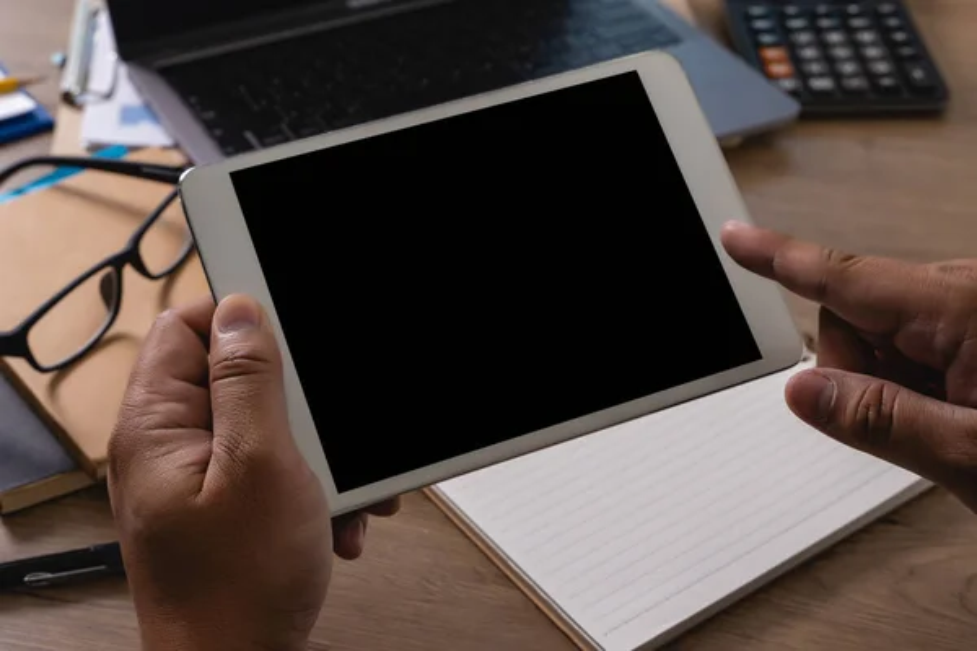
Jaw opening for the pen clip in centimeters?

0.4 centimeters

